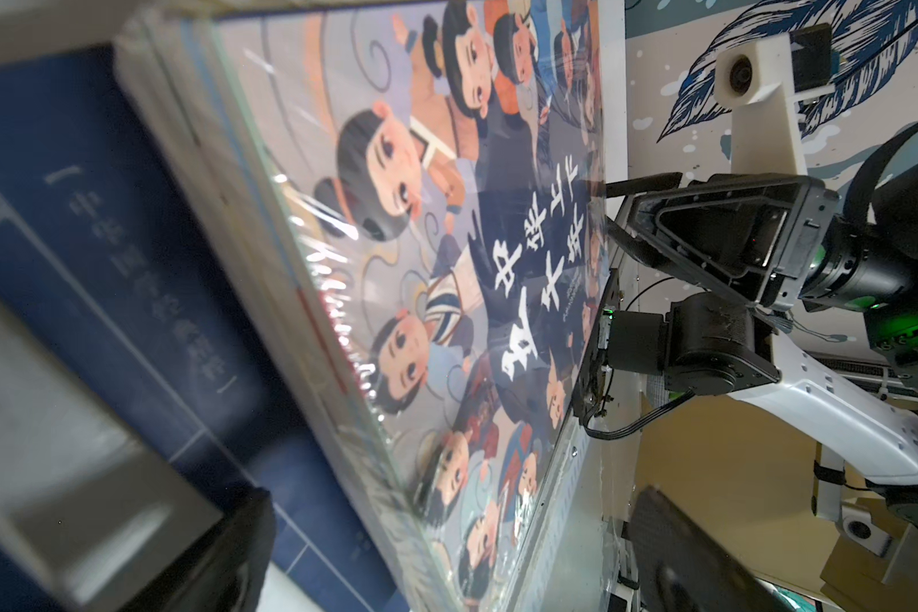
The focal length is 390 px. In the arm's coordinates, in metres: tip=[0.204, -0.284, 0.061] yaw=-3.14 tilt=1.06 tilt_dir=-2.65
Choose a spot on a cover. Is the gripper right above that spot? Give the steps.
Cover: at (416, 116)
Spot straight below the gripper: (433, 502)
Gap right in the image ~ -0.011 m
Gap up in the image ~ 0.084 m
Image right, in the arm's axes = (cos(yaw), sin(yaw)) = (cos(-3.14), sin(-3.14)) = (-1.000, -0.002)
Image up, in the arm's axes = (-sin(yaw), cos(yaw)) = (0.002, -1.000)
Move = gap right * image right + gap up * image up = -0.011 * (-1.000, -0.002) + 0.084 * (0.002, -1.000) = (0.011, -0.084) m
Target = tip + move = (0.204, -0.284) + (0.011, -0.084) = (0.215, -0.368) m
Distance to move = sqrt(0.011**2 + (-0.084)**2) = 0.085 m
Lined up (within 0.02 m)? 0.085 >= 0.02, so no
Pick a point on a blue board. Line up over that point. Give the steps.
Blue board: at (39, 185)
Spot straight below the gripper: (433, 502)
Gap right in the image ~ -0.059 m
Gap up in the image ~ 0.067 m
Image right, in the arm's axes = (cos(yaw), sin(yaw)) = (cos(-3.14), sin(-3.14)) = (-1.000, -0.002)
Image up, in the arm's axes = (-sin(yaw), cos(yaw)) = (0.002, -1.000)
Move = gap right * image right + gap up * image up = -0.059 * (-1.000, -0.002) + 0.067 * (0.002, -1.000) = (0.059, -0.067) m
Target = tip + move = (0.204, -0.284) + (0.059, -0.067) = (0.263, -0.351) m
Distance to move = sqrt(0.059**2 + (-0.067)**2) = 0.089 m
Already lined up (within 0.02 m)? 0.089 >= 0.02, so no
